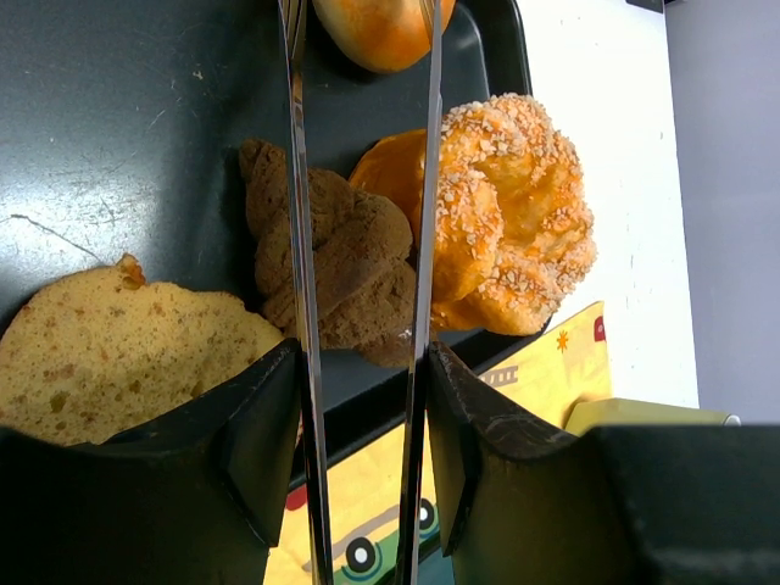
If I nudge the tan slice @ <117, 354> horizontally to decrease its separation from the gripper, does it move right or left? right
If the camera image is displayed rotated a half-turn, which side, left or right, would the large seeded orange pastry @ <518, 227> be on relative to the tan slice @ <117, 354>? left
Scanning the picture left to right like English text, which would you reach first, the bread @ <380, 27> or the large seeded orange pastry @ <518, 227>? the bread
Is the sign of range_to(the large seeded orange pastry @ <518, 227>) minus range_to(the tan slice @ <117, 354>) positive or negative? positive
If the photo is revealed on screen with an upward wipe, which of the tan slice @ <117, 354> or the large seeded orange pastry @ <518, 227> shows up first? the tan slice
